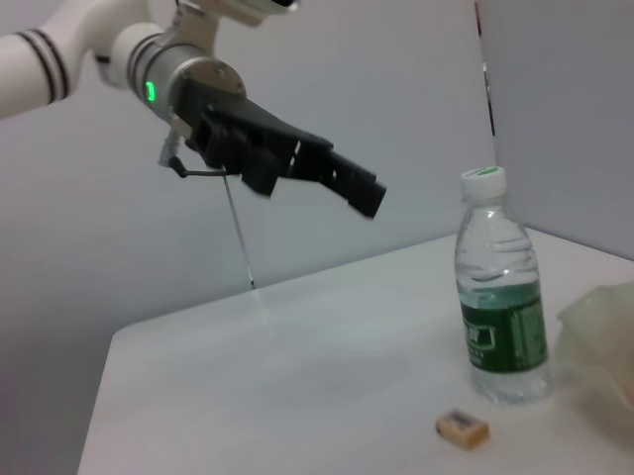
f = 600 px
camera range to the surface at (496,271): 43 centimeters
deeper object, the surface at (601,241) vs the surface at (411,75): the surface at (411,75)
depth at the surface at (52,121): 77 centimeters
